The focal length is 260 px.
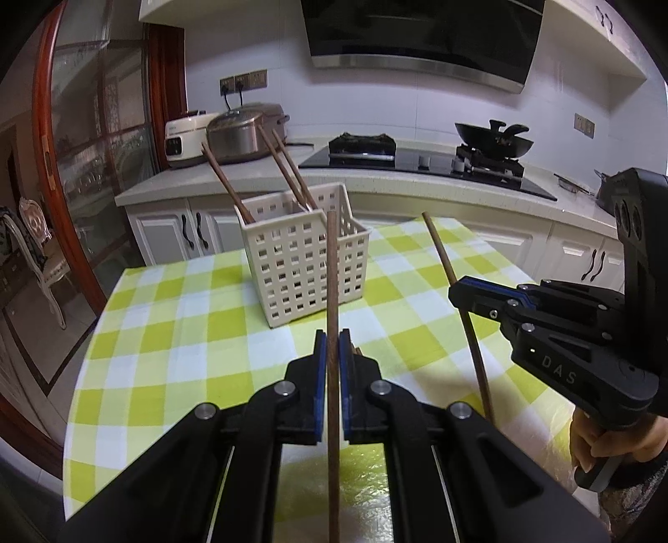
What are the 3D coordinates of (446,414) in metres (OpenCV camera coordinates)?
(0.034, 0.042, 0.064)

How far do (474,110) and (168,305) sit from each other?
4.230 feet

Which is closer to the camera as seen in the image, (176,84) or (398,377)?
(398,377)

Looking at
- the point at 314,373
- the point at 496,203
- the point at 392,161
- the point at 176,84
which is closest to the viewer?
the point at 314,373

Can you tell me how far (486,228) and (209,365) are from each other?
27.45 inches

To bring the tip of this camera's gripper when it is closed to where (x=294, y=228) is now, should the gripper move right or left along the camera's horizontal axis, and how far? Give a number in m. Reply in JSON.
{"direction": "left", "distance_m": 0.039}

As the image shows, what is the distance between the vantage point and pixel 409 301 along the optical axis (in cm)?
36.3

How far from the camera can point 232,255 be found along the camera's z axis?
476mm

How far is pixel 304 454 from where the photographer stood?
19.4cm

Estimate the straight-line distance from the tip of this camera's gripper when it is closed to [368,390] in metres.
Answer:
0.06

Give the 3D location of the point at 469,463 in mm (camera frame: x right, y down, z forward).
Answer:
(33, 46, 44)

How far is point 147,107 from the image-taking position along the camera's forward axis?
853mm

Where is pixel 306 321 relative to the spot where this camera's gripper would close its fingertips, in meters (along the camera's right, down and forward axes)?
(-0.035, 0.026, 0.204)

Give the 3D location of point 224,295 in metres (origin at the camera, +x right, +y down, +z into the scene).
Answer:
(-0.171, 0.032, 0.379)

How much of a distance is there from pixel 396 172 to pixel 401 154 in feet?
0.95

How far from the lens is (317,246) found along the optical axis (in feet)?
0.93

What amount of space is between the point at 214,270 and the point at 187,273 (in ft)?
0.19

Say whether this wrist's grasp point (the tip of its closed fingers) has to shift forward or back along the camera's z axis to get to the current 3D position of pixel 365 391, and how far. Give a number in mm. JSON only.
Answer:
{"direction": "back", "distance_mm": 53}

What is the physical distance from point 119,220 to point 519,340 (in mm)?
1393

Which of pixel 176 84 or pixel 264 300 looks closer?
pixel 264 300

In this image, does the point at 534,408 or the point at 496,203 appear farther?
the point at 496,203

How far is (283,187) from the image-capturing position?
61.7 cm

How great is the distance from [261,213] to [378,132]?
939mm

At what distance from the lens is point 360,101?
0.93m

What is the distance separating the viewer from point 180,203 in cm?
71.2

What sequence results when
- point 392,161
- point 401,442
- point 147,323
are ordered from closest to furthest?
point 401,442 < point 147,323 < point 392,161

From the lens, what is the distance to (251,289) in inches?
15.37
